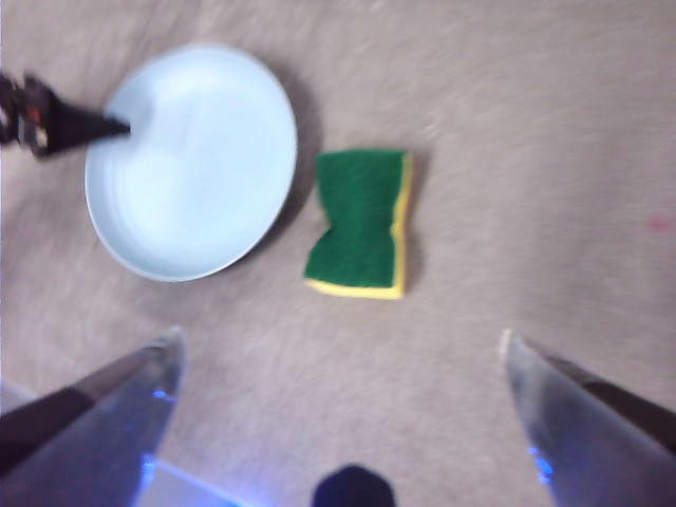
the spot at pixel (587, 145) distance from lens (millimetres): 313
the spot at pixel (19, 393)–the spot at pixel (246, 481) distance (millimetres): 255
the spot at pixel (3, 128) distance from viewpoint (millimetres): 365
estimated depth of the spot at pixel (606, 415) (millimetres): 66
depth of the spot at pixel (57, 278) (millimetres): 460
the spot at pixel (587, 145) / the spot at pixel (606, 415) distance (millimetres): 290
straight-line distance the spot at pixel (308, 468) to the spot at pixel (57, 278) (millimetres): 310
